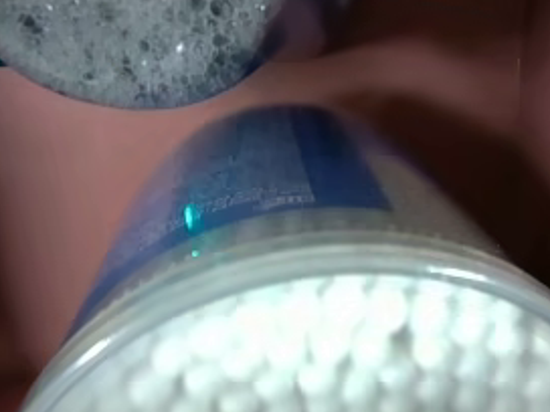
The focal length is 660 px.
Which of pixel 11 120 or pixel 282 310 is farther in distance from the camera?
pixel 11 120

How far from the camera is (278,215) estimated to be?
77 mm

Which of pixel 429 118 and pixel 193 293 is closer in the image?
pixel 193 293

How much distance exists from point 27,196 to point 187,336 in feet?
0.458

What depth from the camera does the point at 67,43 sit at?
73mm

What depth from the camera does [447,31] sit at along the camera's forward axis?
0.159m

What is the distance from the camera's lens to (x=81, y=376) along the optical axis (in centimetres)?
7.0

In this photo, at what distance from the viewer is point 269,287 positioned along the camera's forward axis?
0.218 feet

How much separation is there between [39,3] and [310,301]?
0.136ft

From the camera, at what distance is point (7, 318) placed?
207 mm

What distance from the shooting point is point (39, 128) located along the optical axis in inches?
7.35

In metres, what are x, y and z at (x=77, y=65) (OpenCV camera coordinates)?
(-0.021, -0.015, 0.075)

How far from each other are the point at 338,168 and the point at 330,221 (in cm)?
2.7

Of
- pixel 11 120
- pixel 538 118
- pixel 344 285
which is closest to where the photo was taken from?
pixel 344 285

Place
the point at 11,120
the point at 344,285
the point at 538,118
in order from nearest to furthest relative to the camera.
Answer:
the point at 344,285 → the point at 538,118 → the point at 11,120

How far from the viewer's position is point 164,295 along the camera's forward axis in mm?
68

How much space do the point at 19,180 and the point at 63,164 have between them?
14mm

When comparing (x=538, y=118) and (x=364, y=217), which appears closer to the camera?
(x=364, y=217)

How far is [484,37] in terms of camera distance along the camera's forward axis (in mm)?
158

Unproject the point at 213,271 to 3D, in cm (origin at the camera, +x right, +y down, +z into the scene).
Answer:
(-0.6, 0.7, 6.7)

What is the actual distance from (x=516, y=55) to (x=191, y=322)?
12.3cm

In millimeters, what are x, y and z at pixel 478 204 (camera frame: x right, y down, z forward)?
(54, 0, 170)
